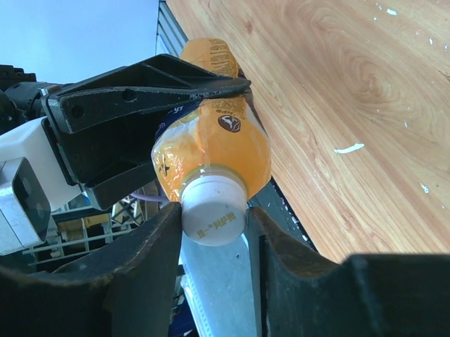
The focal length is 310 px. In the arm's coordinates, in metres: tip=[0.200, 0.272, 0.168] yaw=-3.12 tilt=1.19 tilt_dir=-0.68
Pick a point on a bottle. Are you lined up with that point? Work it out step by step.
Bottle: pixel (211, 148)
Going straight down, the gripper lands at: (415, 172)
Offset right in the image ≈ -0.010 m
Offset up in the image ≈ 0.028 m
Image right, in the arm's axes = (cos(yaw), sin(yaw)) = (cos(-3.12), sin(-3.12)) = (-1.000, -0.022)
Image up, in the arm's axes = (-sin(yaw), cos(yaw)) = (0.022, -1.000)
Move = offset right * image right + offset up * image up = -0.010 * (-1.000, -0.022) + 0.028 * (0.022, -1.000) = (0.011, -0.028) m
Goal = tip + move = (0.200, 0.272) + (0.011, -0.028) = (0.211, 0.244) m
Distance to move = sqrt(0.011^2 + (-0.028)^2) = 0.030 m
Lined up (within 0.02 m)? 0.030 >= 0.02, so no
